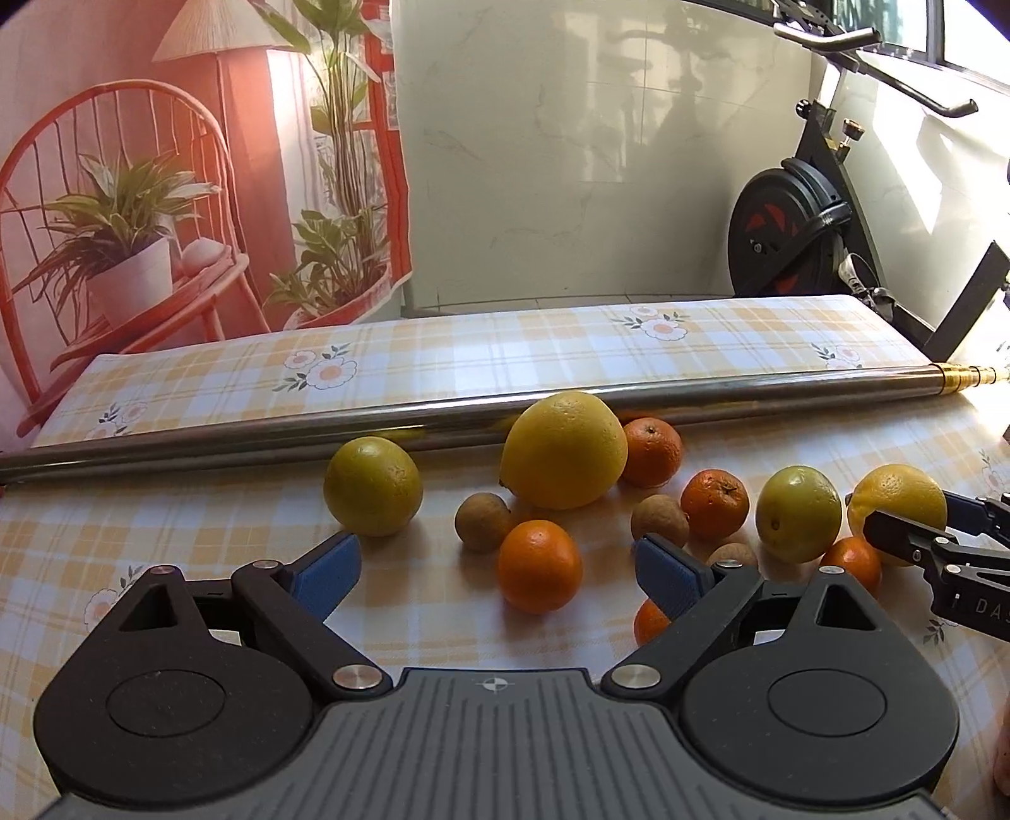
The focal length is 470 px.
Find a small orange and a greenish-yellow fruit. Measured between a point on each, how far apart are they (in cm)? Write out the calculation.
Small orange: at (538, 556), depth ~ 18.5 cm
Greenish-yellow fruit: at (373, 491), depth ~ 20.7 cm
Gap across the image ~ 7.6 cm
Depth gap = 20.7 - 18.5 = 2.2 cm
Straight-line distance = sqrt(gap across the image**2 + depth gap**2) = sqrt(7.6**2 + 2.2**2) = 7.9 cm
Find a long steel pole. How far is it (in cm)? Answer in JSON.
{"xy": [454, 422], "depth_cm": 25.7}
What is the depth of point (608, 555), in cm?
21.8
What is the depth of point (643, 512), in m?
0.211
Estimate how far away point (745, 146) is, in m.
1.133
